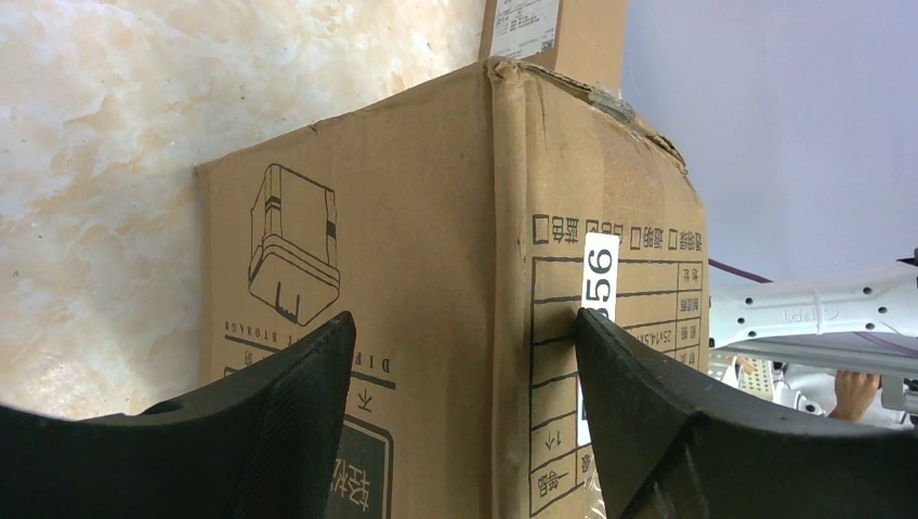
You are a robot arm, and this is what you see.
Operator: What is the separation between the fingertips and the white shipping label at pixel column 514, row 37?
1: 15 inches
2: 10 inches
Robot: 1
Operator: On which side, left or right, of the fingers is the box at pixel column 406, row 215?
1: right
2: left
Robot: 2
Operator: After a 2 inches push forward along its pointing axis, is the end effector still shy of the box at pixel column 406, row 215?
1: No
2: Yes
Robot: 1
